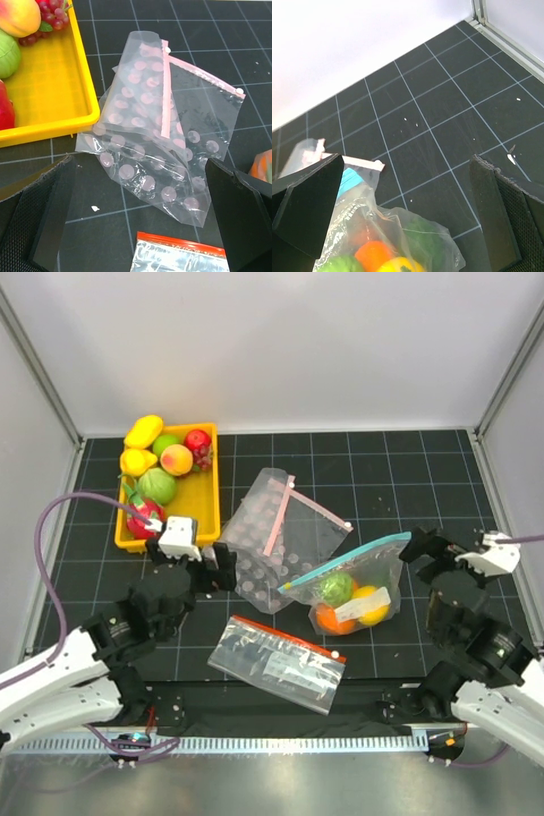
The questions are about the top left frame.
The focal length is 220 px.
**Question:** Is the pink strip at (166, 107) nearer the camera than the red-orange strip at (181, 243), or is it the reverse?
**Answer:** The red-orange strip is closer to the camera.

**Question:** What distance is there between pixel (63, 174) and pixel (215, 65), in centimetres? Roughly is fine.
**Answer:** I'd say 48 cm.

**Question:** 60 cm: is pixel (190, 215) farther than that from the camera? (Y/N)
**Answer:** N

